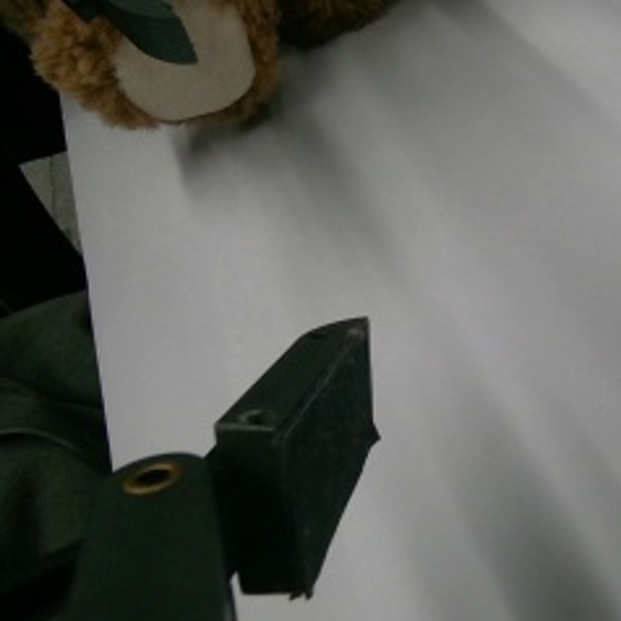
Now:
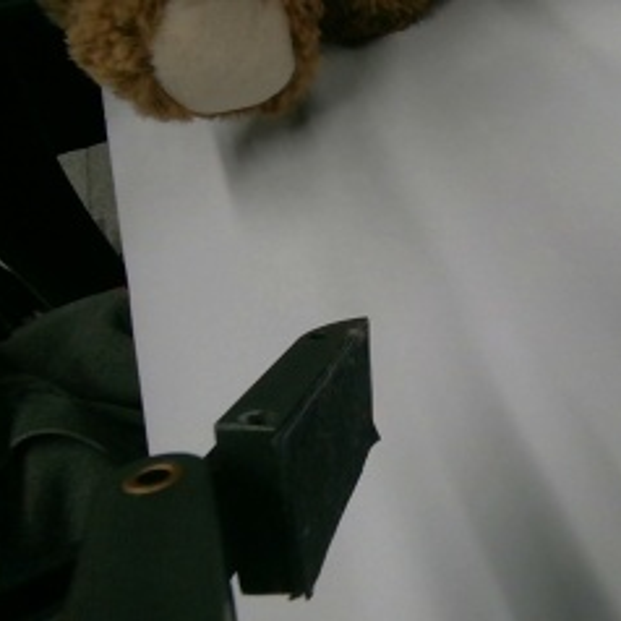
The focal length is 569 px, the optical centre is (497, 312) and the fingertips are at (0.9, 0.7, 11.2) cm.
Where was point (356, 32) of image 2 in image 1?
[313, 34]
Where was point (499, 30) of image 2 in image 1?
[448, 29]
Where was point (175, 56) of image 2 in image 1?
[137, 68]
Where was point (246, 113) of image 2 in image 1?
[210, 118]
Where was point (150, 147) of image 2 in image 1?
[106, 150]
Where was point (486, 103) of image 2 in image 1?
[436, 99]
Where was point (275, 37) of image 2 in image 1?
[234, 46]
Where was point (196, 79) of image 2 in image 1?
[160, 89]
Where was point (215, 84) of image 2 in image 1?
[179, 93]
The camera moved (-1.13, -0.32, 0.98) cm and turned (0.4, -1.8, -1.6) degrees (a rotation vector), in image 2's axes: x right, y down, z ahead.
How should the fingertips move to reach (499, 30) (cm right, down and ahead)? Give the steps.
Same point in image 1: (448, 29)
Lens distortion: small
Without the rotation = (448, 29) rotated by (-0.4, 1.8, 1.6) degrees = (474, 33)
Disparity in x = 474 − 499 = -25 px
Pixels from centre = 474 − 497 = -23 px
Depth = (focal length × move right − pixels from centre × move ahead) / disparity = (569 × (-1.13) − (-23) × 0.98) / (-25) = (-642.97 − (-22.54)) / (-25) = -620.43 / (-25) = 24.8 cm
Right of the camera = (x − centre x) × depth / focal length = (499 − 497) × 24.8 / 569 = 0.1 cm
Down from the camera = (y − centre y) × depth / focal length = (30 − 312) × 24.8 / 569 = -12.3 cm
From the fingertips = (right, down, depth) − fingertips = (0.1, -12.3, 24.8) − (0.9, 0.7, 11.2) = (-0.8, -13.0, 13.6) cm
Is that point where the fingertips would close? no
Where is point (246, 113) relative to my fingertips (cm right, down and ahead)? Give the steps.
Same point in image 1: (210, 118)
Lens distortion: small
Without the rotation = (210, 118) rotated by (-0.4, 1.8, 1.6) degrees = (238, 118)
Disparity in x = 238 − 246 = -8 px, too small to triangulate
Depth ≈ 21.8 cm
Right of the camera = (x − centre x) × depth / focal length = (246 − 497) × 21.8 / 569 = -9.6 cm
Down from the camera = (y − centre y) × depth / focal length = (113 − 312) × 21.8 / 569 = -7.6 cm
From the fingertips = (right, down, depth) − fingertips = (-9.6, -7.6, 21.8) − (0.9, 0.7, 11.2) = (-10.5, -8.3, 10.6) cm
Is that point where the fingertips would close? no
